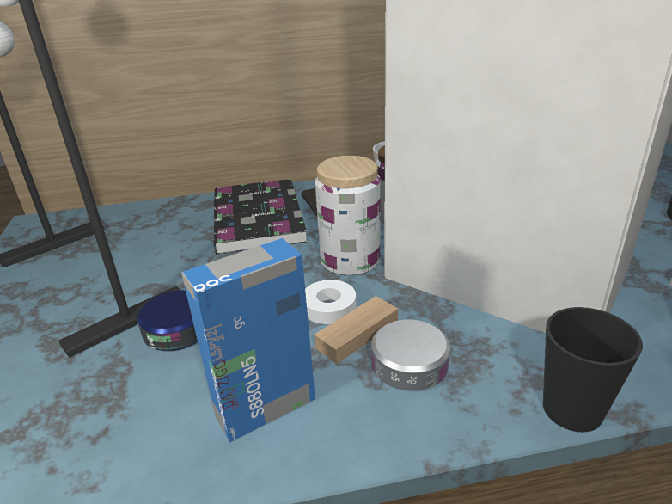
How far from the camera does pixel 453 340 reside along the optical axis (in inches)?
24.80

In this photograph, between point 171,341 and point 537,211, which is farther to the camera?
point 171,341

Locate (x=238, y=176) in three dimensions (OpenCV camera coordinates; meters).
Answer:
(-0.201, -0.155, 1.092)

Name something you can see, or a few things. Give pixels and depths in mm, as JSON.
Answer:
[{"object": "jar", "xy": [349, 214], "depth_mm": 697}, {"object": "book", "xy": [256, 216], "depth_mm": 882}, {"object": "cup", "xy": [578, 378], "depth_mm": 469}, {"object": "can", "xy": [168, 322], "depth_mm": 627}]

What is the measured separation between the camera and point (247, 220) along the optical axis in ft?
2.855

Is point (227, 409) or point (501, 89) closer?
point (227, 409)

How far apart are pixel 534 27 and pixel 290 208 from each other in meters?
0.503

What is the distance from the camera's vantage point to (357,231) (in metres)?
0.712

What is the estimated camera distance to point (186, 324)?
2.045ft

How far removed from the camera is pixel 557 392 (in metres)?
0.497

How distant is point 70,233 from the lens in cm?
87.6

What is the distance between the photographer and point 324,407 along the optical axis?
551 mm

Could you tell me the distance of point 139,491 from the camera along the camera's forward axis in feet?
1.562

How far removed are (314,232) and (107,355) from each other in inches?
14.46

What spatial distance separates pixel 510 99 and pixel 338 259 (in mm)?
313

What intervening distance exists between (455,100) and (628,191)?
0.193 meters

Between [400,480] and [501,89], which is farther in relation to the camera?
[501,89]

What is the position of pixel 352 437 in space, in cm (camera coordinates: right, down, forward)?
(1.6, 18.0, 51.7)
